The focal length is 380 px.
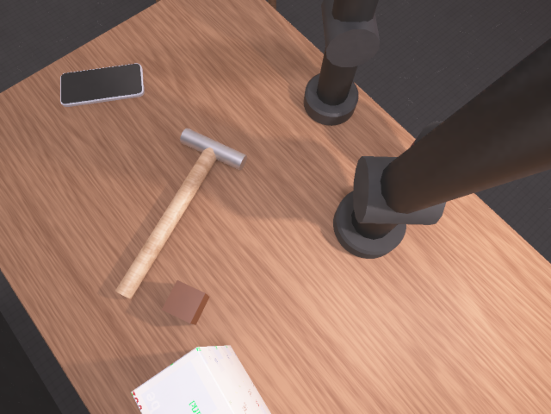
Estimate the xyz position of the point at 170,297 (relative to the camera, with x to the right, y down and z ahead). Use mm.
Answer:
(-141, 122, 519)

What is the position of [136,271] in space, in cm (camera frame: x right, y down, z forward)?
(-19.8, 9.2, 54.7)

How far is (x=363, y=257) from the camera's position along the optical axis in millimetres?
578

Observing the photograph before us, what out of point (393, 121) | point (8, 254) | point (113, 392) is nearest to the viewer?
point (113, 392)

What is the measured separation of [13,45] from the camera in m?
1.477

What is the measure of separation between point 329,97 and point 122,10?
4.315 ft

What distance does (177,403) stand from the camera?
265 mm

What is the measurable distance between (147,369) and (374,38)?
0.530 meters

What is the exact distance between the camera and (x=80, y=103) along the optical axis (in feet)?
2.164

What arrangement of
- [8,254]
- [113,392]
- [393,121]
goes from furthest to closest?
[393,121], [8,254], [113,392]

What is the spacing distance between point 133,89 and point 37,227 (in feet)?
0.904

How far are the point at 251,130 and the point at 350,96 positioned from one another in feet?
0.578

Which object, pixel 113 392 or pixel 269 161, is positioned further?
pixel 269 161

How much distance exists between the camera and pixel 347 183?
0.628m

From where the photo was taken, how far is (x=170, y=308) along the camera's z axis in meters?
0.514

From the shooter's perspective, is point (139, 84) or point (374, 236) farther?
point (139, 84)

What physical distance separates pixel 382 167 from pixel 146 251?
34.9cm

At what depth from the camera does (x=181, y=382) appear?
10.61 inches

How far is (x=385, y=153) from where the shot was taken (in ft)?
2.127

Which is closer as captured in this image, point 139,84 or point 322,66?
point 322,66

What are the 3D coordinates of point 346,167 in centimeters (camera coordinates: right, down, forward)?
(11.8, -6.5, 63.7)

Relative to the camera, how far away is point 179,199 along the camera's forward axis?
585 millimetres

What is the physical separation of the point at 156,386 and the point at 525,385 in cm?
51.9
